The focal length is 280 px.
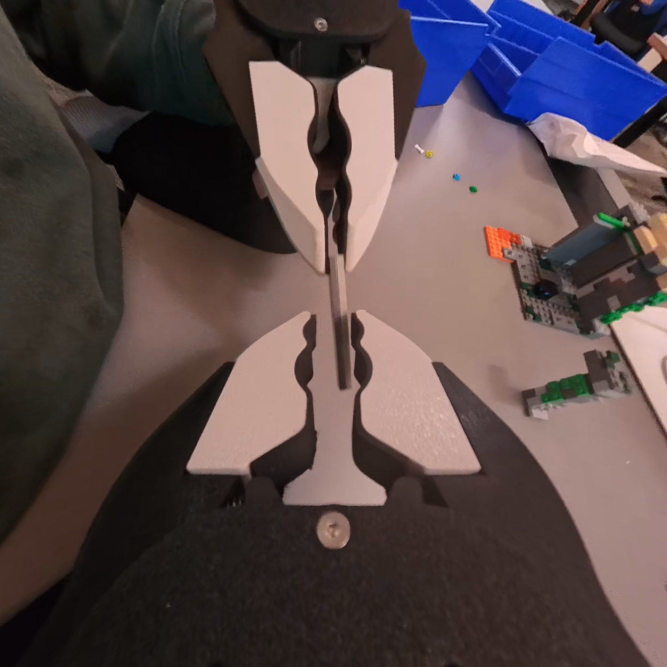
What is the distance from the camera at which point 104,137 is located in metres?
0.25

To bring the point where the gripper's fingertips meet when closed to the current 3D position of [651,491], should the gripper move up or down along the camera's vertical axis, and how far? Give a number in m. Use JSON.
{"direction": "down", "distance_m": 0.151}

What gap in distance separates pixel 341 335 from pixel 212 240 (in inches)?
6.60

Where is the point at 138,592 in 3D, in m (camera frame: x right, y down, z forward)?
(-0.030, 0.039, 0.043)

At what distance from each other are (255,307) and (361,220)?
12.4 centimetres

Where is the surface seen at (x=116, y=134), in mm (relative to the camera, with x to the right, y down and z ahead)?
(-198, -182, 255)

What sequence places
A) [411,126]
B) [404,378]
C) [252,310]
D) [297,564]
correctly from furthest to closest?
1. [411,126]
2. [252,310]
3. [404,378]
4. [297,564]

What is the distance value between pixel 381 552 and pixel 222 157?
30.4cm

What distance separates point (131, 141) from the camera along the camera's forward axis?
23.1 cm

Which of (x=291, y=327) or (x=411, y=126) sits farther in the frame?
(x=411, y=126)

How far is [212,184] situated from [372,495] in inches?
10.62

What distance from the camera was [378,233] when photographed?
29.6 cm

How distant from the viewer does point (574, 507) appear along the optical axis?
0.735ft

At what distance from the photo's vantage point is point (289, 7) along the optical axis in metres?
0.12

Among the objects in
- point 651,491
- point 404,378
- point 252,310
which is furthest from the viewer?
point 651,491

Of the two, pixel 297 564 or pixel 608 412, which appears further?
pixel 608 412

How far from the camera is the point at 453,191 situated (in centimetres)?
37.0

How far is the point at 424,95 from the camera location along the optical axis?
0.42 metres

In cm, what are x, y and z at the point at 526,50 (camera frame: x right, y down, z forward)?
(39.1, -57.2, 56.5)

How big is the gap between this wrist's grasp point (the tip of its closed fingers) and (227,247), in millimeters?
144

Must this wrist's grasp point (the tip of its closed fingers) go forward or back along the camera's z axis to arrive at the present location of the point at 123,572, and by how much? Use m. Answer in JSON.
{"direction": "back", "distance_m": 0.096}

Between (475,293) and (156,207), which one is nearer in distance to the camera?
(156,207)

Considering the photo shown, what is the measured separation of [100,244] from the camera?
0.592ft

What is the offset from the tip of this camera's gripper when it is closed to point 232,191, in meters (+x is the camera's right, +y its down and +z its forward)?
(-0.086, -0.112, 0.094)

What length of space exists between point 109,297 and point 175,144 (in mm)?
155

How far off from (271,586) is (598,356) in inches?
10.34

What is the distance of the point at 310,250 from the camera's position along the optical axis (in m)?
0.13
